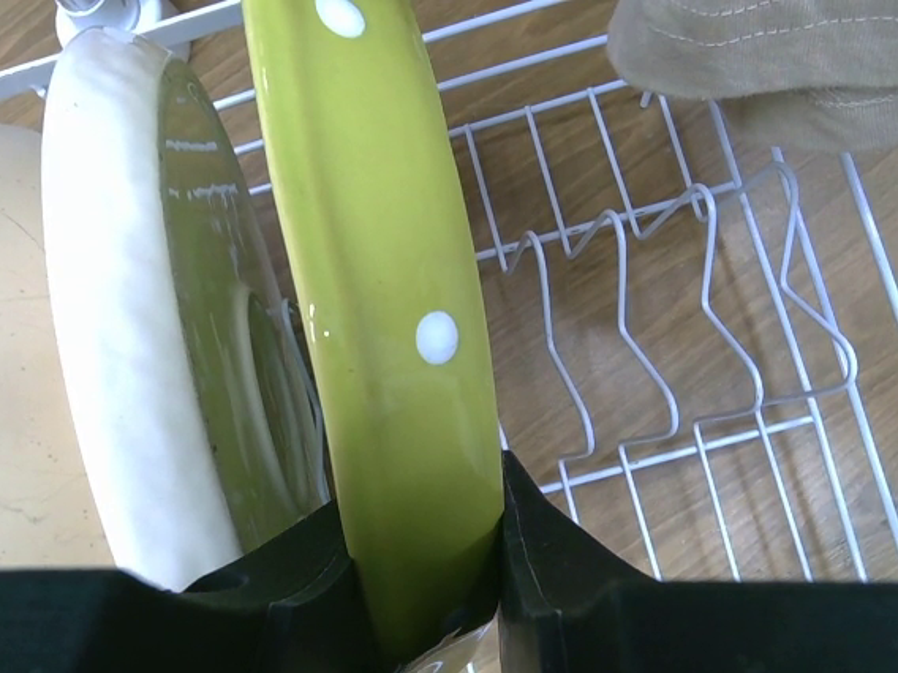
With 12 o'clock as straight ahead, which is closer to the direction of the cream plate located at column 2, row 411 for a viewer at the camera looking where it looks: 9 o'clock or 3 o'clock?
Answer:
9 o'clock.
In photo terms, if a rope tied to the pale-green plate located at column 138, row 316 is pulled leftwards, does the pale-green plate located at column 138, row 316 move toward the centre or away from the centre?
Answer:
Away from the centre.
If the image were flipped top to bottom before planning, on which side, left or right, would the cream plate located at column 2, row 411 appear?
Answer:
Left.
